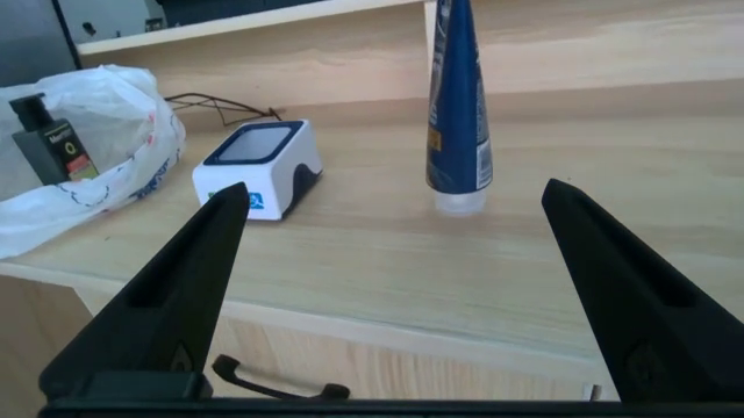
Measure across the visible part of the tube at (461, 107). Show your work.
Physical span ≈ 4.3 cm
Edges: (428, 107), (486, 107)
Span in pixels = 486 − 428 = 58 px
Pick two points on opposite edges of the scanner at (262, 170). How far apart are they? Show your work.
Physical span ≈ 13.7 cm
Edges: (193, 170), (322, 170)
Span in pixels = 322 − 193 = 129 px
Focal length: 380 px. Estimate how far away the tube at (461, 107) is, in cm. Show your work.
Distance = focal length × physical span / span in pixels = 380 × 4.3 / 58 = 28.2 cm
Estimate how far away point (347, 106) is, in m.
0.686
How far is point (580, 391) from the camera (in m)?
0.219
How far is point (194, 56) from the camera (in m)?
0.758
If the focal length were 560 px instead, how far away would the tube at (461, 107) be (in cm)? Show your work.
Distance = focal length × physical span / span in pixels = 560 × 4.3 / 58 = 41.5 cm
